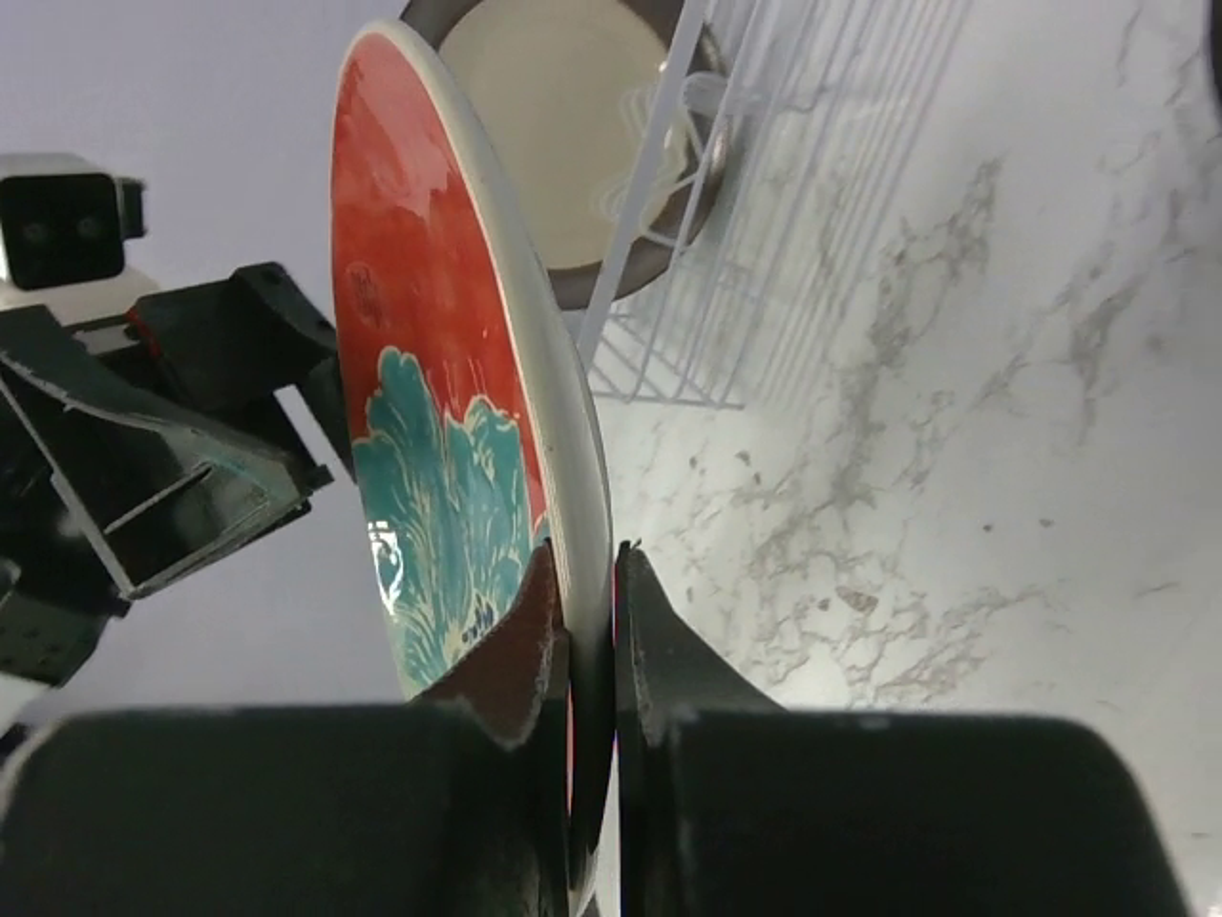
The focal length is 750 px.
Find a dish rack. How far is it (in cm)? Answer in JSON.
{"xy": [821, 96], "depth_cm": 42.5}
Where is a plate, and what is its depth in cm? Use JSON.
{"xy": [478, 447], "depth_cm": 20.4}
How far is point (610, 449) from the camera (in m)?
0.626
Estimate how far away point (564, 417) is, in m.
0.110
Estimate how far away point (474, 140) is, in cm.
12.6
